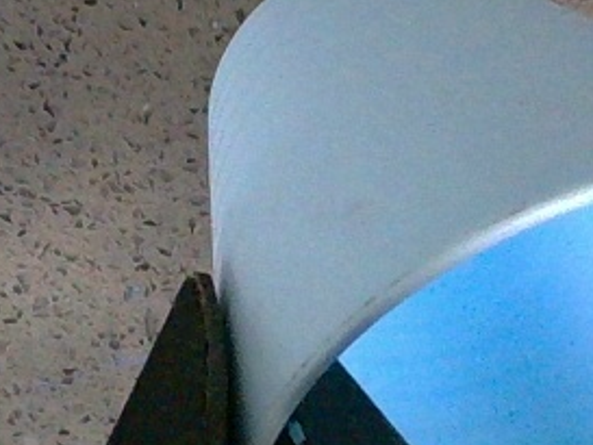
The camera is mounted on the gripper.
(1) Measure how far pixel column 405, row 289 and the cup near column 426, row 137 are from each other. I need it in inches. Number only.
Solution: 0.7
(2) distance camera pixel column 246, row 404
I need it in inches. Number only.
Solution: 3.2
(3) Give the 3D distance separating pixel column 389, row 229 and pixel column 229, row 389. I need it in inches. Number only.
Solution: 0.9
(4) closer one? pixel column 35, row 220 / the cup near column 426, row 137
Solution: cup near column 426, row 137
